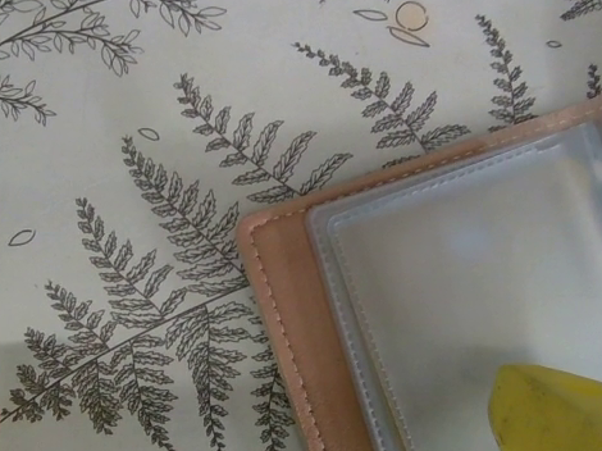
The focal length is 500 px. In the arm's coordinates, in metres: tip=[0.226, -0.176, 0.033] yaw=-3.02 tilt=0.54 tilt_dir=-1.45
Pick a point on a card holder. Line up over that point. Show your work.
Card holder: at (473, 256)
Spot straight below the gripper: (240, 369)
Error right in the picture ≈ 0.051 m
Error up in the picture ≈ 0.025 m
Picture right, in the arm's axes = (cos(yaw), sin(yaw)) = (cos(-3.02), sin(-3.02)) = (-0.993, -0.121)
Picture up, in the arm's axes = (-sin(yaw), cos(yaw)) = (0.121, -0.993)
Move = error right × picture right + error up × picture up = 0.051 × (-0.993, -0.121) + 0.025 × (0.121, -0.993) = (-0.048, -0.031) m
New position = tip + move = (0.226, -0.176) + (-0.048, -0.031) = (0.178, -0.207) m
Length of the move = √((-0.048)² + (-0.031)²) = 0.057 m
Lined up to begin with (within 0.02 m)? 0.057 ≥ 0.02, so no
